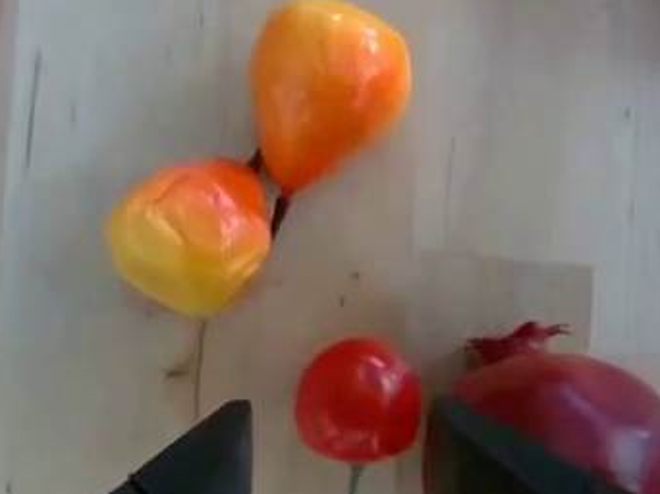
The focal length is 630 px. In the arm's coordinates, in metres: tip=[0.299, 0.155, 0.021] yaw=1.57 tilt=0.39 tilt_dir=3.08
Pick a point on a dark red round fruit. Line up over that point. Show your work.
Dark red round fruit: at (572, 425)
Spot straight below the gripper: (348, 427)
Offset right in the image ≈ 0.035 m
Offset up in the image ≈ 0.002 m
Image right, in the arm's axes = (cos(yaw), sin(yaw)) = (cos(1.57), sin(1.57)) = (0.001, 1.000)
Image up, in the arm's axes = (-sin(yaw), cos(yaw)) = (-1.000, 0.001)
Move = offset right × image right + offset up × image up = 0.035 × (0.001, 1.000) + 0.002 × (-1.000, 0.001) = (-0.002, 0.035) m
Target = tip + move = (0.299, 0.155) + (-0.002, 0.035) = (0.297, 0.190) m
Distance to move = √((-0.002)² + 0.035²) = 0.035 m
Lined up already (within 0.02 m)? 0.035 ≥ 0.02, so no
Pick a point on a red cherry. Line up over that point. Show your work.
Red cherry: at (357, 400)
Spot straight below the gripper: (348, 427)
Offset right in the image ≈ 0.002 m
Offset up in the image ≈ 0.005 m
Image right, in the arm's axes = (cos(yaw), sin(yaw)) = (cos(1.57), sin(1.57)) = (0.001, 1.000)
Image up, in the arm's axes = (-sin(yaw), cos(yaw)) = (-1.000, 0.001)
Move = offset right × image right + offset up × image up = 0.002 × (0.001, 1.000) + 0.005 × (-1.000, 0.001) = (-0.005, 0.002) m
Target = tip + move = (0.299, 0.155) + (-0.005, 0.002) = (0.294, 0.157) m
Distance to move = √((-0.005)² + 0.002²) = 0.005 m
Lined up already (within 0.02 m)? 0.005 < 0.02, so yes
